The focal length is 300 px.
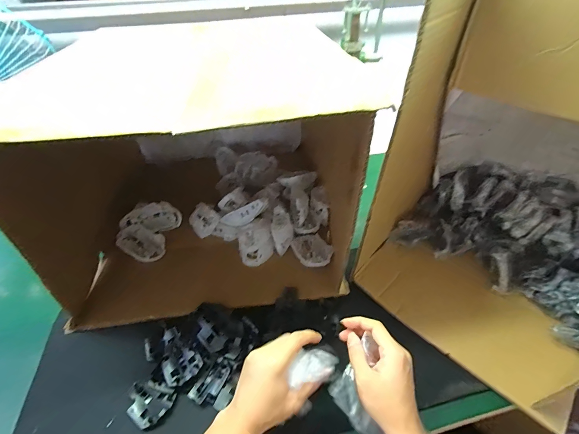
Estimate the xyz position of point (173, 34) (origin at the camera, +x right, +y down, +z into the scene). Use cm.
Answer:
(-29.0, -45.5, 73.9)

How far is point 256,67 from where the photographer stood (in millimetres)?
960

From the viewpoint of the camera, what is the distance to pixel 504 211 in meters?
0.55

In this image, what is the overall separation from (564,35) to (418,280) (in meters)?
0.40

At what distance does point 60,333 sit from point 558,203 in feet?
2.94

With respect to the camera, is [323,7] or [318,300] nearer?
[318,300]

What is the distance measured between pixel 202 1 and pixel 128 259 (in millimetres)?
704

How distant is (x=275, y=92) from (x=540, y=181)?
2.623 feet

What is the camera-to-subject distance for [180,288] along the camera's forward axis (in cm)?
68.3

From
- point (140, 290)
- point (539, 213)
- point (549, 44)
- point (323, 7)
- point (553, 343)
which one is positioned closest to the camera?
point (549, 44)

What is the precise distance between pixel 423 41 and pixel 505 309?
1.522 feet

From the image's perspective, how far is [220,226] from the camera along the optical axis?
677 millimetres

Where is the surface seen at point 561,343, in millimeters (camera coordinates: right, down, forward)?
(428, 199, 467)

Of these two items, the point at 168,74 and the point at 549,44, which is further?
the point at 168,74

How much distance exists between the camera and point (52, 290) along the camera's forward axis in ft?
1.55

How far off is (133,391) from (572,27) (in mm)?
712

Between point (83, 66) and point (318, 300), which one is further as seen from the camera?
point (83, 66)

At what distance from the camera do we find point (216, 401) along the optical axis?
1.348 feet

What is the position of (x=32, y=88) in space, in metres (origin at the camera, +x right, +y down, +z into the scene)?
(-0.402, -0.201, 0.463)

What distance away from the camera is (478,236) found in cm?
57.9

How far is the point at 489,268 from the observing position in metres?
0.56

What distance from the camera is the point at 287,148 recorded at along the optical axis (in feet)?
3.14

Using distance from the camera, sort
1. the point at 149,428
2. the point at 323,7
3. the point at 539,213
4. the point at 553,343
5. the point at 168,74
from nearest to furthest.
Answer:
the point at 149,428 < the point at 553,343 < the point at 539,213 < the point at 168,74 < the point at 323,7
